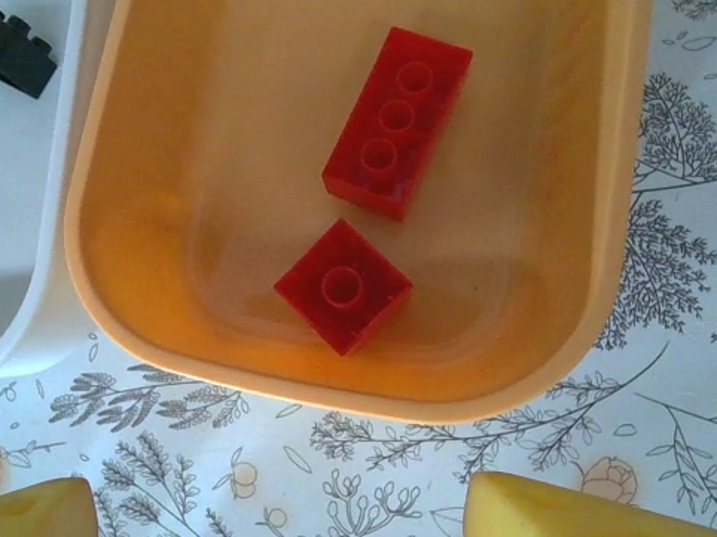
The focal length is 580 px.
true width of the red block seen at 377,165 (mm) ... 33
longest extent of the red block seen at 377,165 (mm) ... 65
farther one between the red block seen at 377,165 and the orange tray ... orange tray
